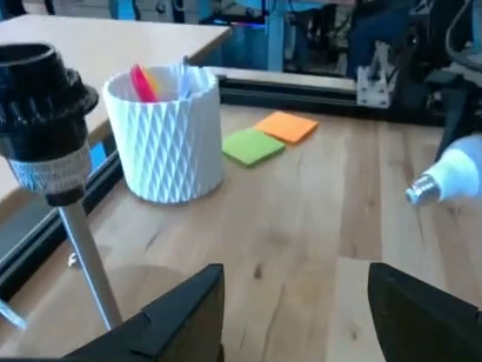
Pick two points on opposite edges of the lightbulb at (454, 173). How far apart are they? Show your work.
True size ≈ 4.8 cm
Endpoints: (440, 159), (477, 196)
Size in pixels = √((477 − 440)² + (196 − 159)²) = 52 px
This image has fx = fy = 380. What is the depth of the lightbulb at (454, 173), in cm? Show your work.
Depth = focal length × true size ÷ size in pixels = 380 × 4.8 ÷ 52 = 35.1 cm
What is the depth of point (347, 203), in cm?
44.3
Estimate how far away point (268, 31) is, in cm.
208.7
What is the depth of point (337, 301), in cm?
33.2
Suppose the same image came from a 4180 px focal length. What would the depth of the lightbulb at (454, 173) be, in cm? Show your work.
Depth = focal length × true size ÷ size in pixels = 4180 × 4.8 ÷ 52 = 385.8 cm
